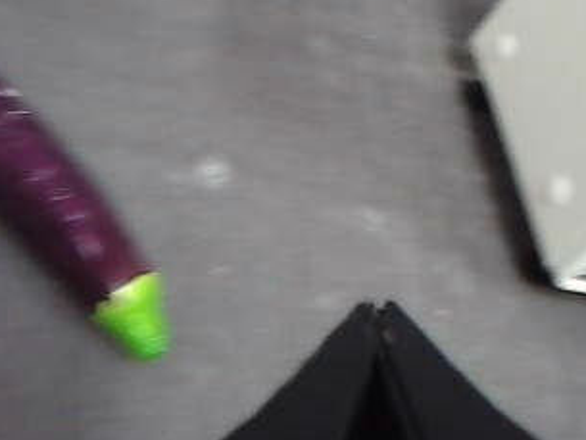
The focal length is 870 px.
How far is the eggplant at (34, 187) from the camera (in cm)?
35.5
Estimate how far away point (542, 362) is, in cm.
46.5
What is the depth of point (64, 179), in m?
0.352
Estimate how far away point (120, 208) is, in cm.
40.1
